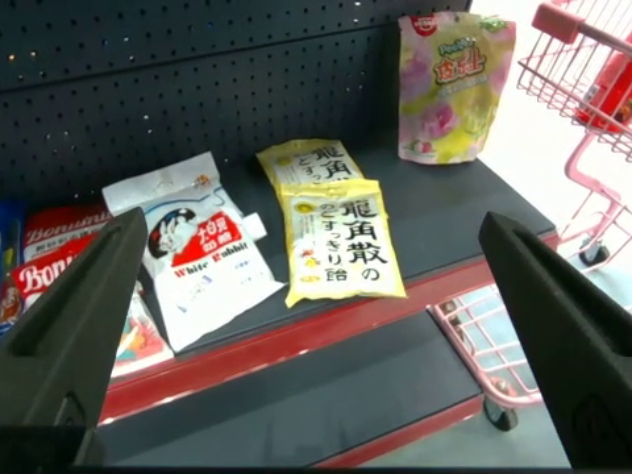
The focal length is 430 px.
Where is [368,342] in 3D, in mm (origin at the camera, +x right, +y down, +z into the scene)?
(101, 213, 869)

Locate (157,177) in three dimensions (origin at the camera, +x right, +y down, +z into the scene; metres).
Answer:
(-0.194, -0.072, 0.511)

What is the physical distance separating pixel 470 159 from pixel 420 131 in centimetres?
9.4

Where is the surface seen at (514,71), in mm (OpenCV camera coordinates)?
(294, -247, 672)

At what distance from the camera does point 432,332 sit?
0.90m

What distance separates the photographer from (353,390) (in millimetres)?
805

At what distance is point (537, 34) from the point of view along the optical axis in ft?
2.06

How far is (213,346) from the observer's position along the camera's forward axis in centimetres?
43.5

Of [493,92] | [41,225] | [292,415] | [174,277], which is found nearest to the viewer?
[174,277]

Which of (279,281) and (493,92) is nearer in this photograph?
(279,281)

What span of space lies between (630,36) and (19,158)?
727 mm

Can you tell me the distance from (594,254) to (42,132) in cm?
129.8

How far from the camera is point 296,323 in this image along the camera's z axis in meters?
0.46

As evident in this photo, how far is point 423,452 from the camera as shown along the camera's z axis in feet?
2.85

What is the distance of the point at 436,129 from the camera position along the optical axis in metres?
0.63

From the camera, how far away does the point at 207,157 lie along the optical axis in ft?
1.76

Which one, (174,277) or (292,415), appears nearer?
(174,277)

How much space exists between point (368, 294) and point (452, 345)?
48.7 cm

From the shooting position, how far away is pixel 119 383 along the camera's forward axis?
1.314 ft

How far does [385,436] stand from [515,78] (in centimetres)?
62.6

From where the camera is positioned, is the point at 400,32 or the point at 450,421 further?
the point at 450,421

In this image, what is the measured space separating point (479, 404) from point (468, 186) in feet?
1.52

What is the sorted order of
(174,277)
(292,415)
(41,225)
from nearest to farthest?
(174,277), (41,225), (292,415)
